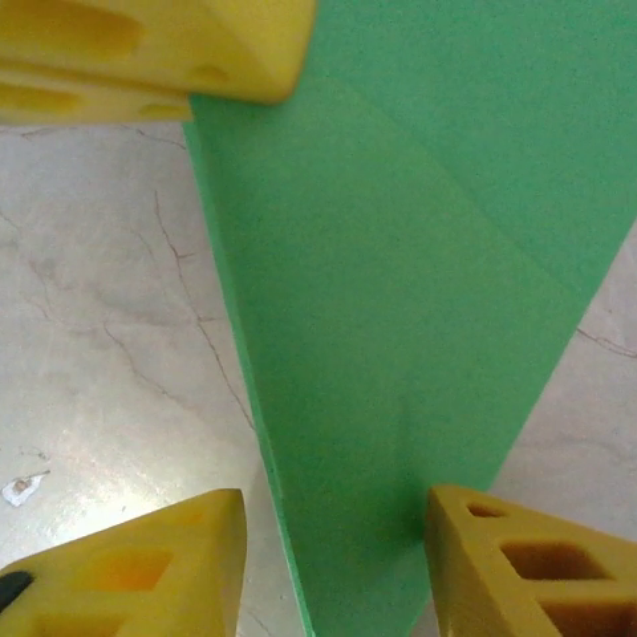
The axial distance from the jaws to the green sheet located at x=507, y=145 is 33 mm.
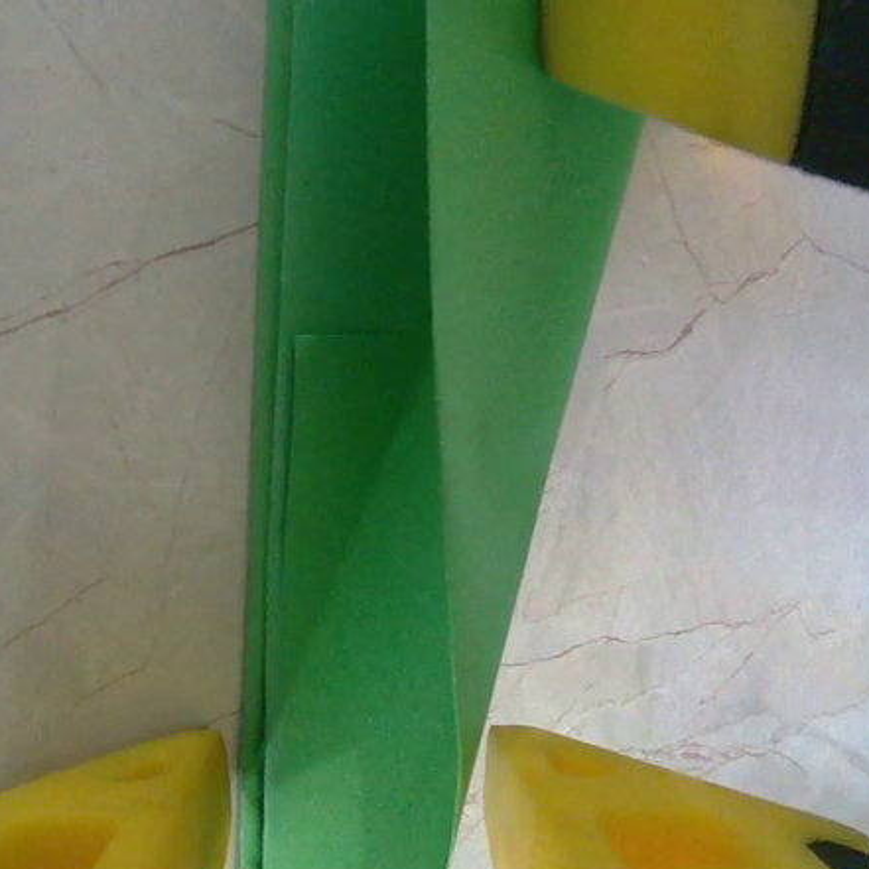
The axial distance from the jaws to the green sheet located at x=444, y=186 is 28 mm.
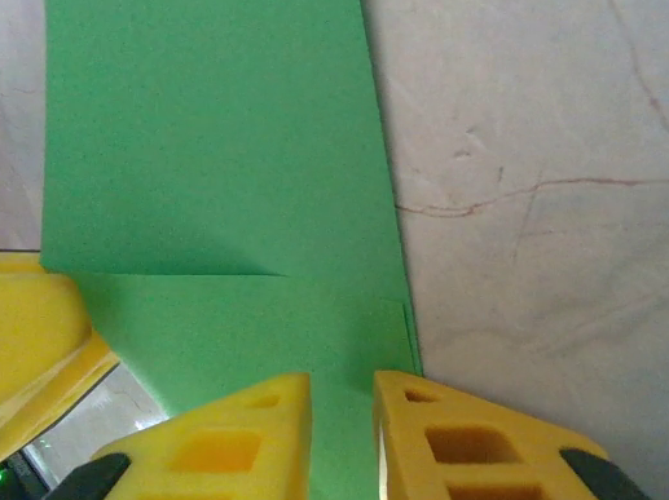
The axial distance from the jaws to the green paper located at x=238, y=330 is 17 mm.
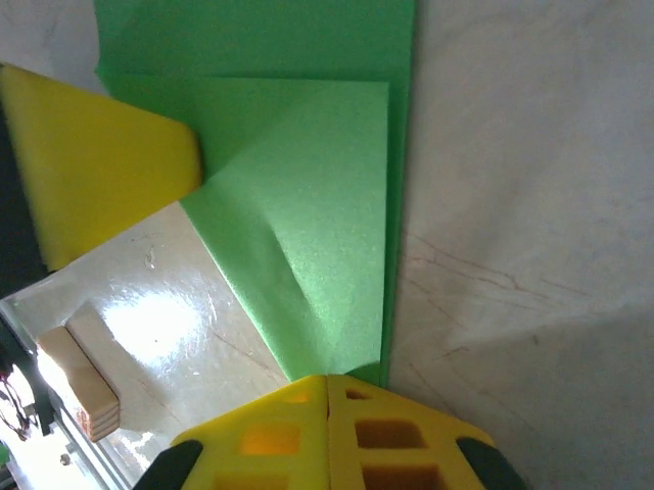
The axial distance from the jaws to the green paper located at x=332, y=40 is 7 mm.
